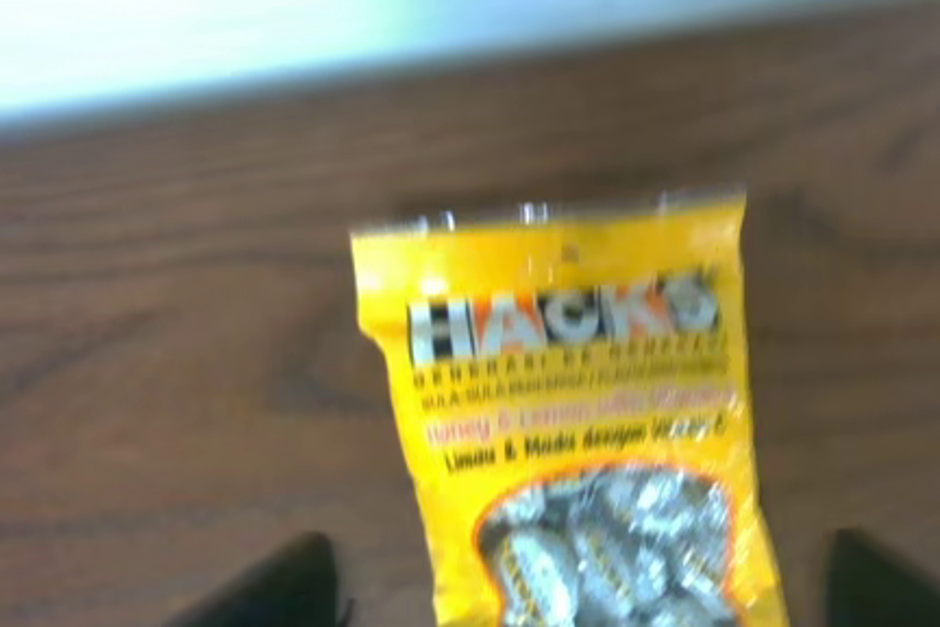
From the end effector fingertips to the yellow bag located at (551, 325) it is 0.11 metres.
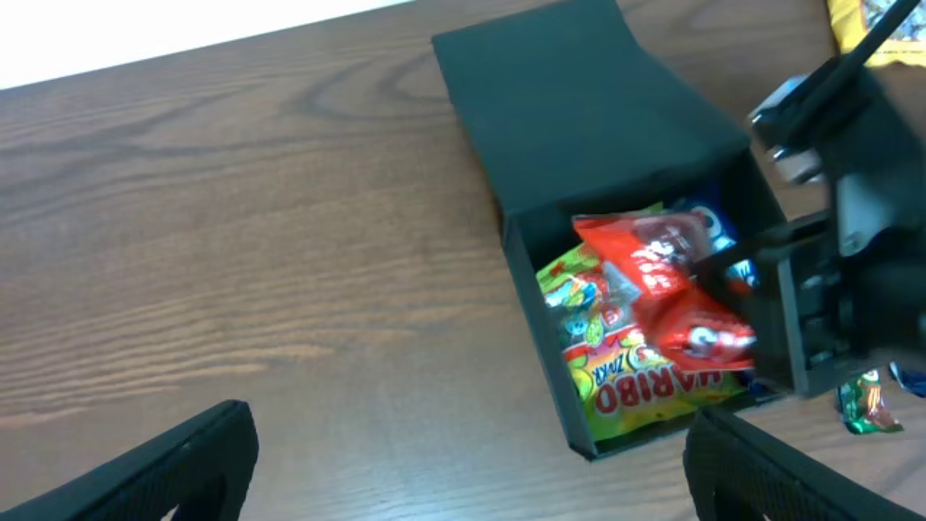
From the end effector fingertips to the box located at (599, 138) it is 0.34 metres.
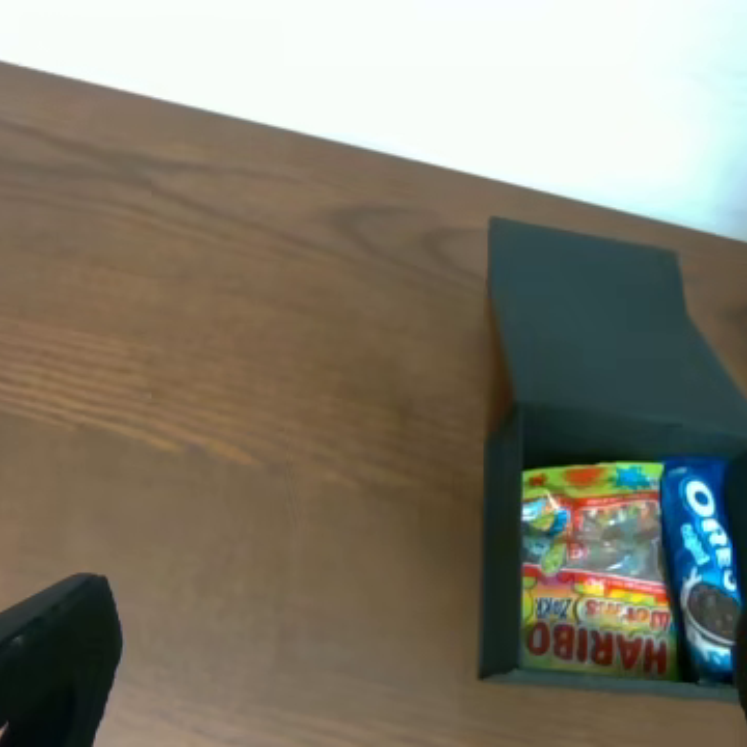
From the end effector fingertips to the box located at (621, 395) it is 0.44 metres.
